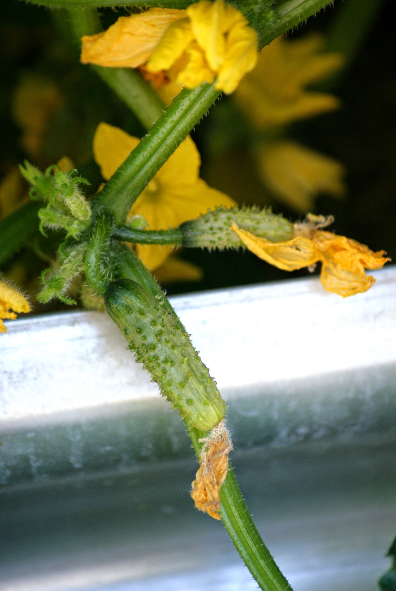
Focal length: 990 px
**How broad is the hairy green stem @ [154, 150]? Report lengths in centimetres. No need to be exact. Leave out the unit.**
1

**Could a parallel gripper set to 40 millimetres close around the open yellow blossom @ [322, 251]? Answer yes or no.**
yes

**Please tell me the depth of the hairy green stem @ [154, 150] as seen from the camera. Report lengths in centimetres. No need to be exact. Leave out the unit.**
29

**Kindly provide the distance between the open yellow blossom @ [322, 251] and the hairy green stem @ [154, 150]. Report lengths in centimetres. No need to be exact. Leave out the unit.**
6

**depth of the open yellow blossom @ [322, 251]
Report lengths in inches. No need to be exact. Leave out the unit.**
12

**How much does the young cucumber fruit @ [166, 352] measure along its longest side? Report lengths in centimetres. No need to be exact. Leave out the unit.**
5

